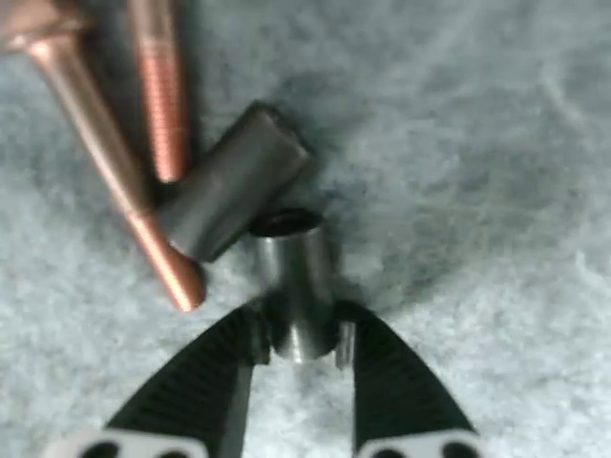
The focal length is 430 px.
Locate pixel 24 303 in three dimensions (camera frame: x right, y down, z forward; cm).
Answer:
(-9.5, 2.4, 14.0)

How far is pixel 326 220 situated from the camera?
4.76 inches

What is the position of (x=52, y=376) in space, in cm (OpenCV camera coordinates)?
(-9.4, 5.3, 15.4)

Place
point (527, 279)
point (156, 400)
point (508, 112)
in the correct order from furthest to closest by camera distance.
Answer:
point (527, 279), point (508, 112), point (156, 400)

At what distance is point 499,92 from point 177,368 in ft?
0.319

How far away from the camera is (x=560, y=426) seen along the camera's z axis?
14.9 centimetres

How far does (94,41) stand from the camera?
0.345 feet

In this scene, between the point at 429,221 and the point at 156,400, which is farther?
the point at 429,221

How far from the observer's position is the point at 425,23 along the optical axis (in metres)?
0.097

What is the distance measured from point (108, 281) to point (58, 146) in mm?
43

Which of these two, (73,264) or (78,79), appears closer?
(78,79)

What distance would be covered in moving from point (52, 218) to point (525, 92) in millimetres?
132

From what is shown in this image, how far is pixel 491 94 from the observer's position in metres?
0.103

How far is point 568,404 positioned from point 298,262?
0.110 metres

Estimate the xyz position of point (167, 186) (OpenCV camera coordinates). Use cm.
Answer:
(-4.1, -1.2, 11.9)

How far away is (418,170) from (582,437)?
118 millimetres

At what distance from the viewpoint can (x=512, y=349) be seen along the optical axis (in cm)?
13.7

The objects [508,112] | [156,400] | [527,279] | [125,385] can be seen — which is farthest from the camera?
[125,385]

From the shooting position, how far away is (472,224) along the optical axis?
119mm

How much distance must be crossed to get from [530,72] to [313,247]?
0.065 metres

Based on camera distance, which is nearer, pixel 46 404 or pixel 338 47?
pixel 338 47

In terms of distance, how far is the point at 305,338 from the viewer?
0.372 feet

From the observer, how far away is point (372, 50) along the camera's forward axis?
100mm
